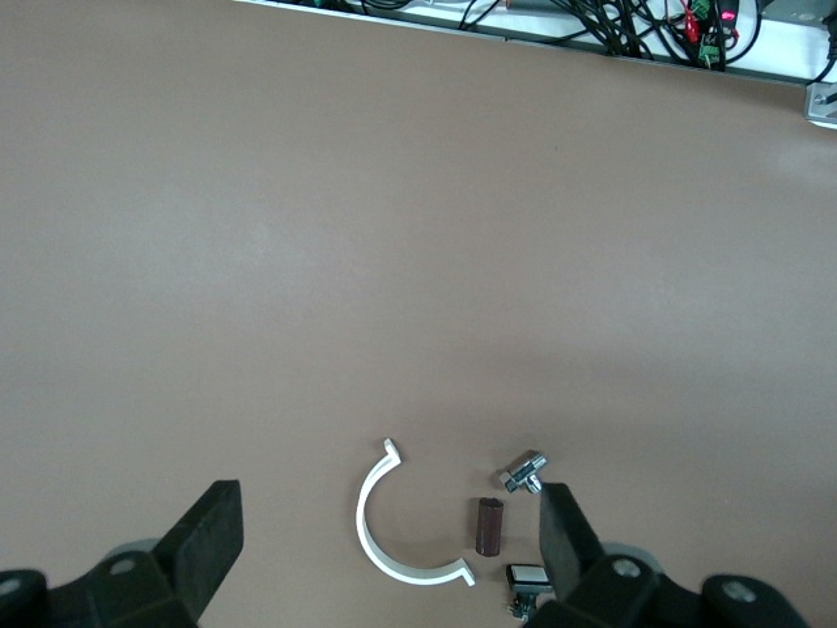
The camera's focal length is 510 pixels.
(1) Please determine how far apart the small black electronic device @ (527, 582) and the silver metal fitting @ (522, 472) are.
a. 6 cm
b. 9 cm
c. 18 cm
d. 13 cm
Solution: d
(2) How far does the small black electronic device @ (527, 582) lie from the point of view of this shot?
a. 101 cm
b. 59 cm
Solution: b
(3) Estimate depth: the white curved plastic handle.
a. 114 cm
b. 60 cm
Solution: b
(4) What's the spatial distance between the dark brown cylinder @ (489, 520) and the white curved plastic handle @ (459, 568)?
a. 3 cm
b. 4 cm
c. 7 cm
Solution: c
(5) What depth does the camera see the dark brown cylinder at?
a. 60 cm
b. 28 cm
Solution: a
